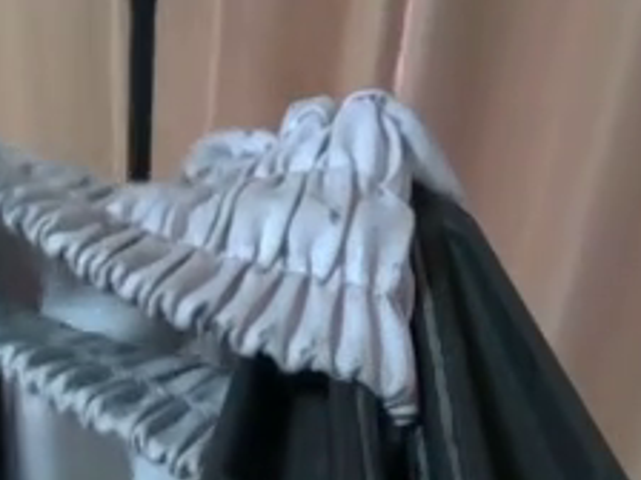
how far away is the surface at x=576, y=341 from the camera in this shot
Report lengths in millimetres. 791
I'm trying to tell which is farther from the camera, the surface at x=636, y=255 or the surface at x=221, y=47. surface at x=221, y=47
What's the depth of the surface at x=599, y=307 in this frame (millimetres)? 762
